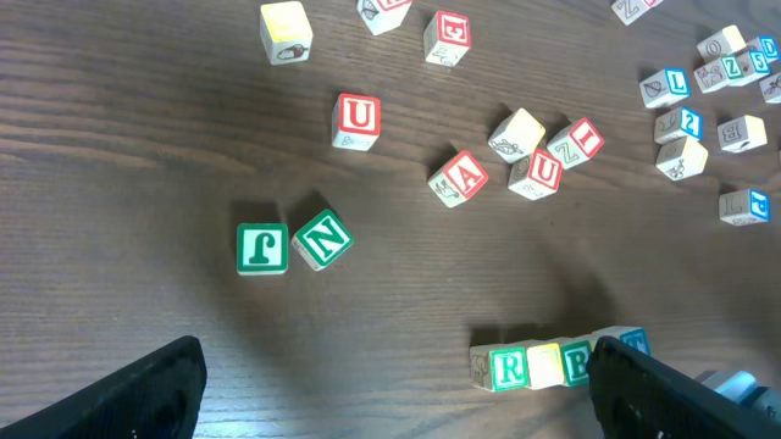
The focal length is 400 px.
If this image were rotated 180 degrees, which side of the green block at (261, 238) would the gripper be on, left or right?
left

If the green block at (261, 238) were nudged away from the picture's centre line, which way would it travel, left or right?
left

